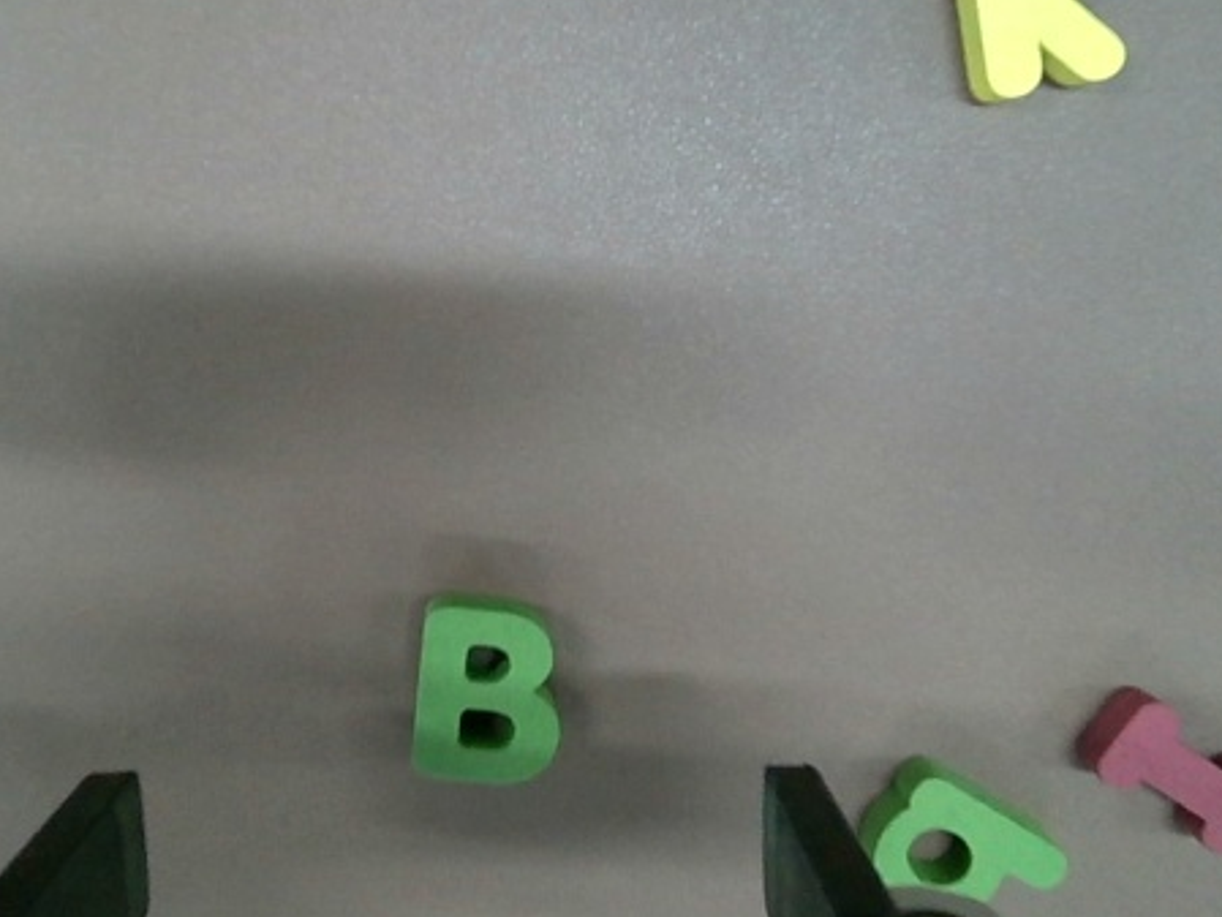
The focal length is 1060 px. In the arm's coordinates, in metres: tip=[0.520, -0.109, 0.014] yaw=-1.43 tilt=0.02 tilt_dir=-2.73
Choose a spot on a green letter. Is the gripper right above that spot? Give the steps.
Green letter: at (485, 711)
Going straight down, the gripper lands at: (459, 746)
Offset right in the picture: about 0.004 m
Offset up in the picture: about 0.002 m
Picture right, in the arm's axes = (cos(yaw), sin(yaw)) = (cos(-1.43), sin(-1.43)) = (0.140, -0.990)
Picture up, in the arm's axes = (-sin(yaw), cos(yaw)) = (0.990, 0.140)
Move = offset right * picture right + offset up * picture up = 0.004 * (0.140, -0.990) + 0.002 * (0.990, 0.140) = (0.003, -0.004) m
Target = tip + move = (0.520, -0.109) + (0.003, -0.004) = (0.523, -0.113) m
Distance to move = sqrt(0.003^2 + (-0.004)^2) = 0.005 m
Lined up (within 0.02 m)? 0.005 < 0.02, so yes
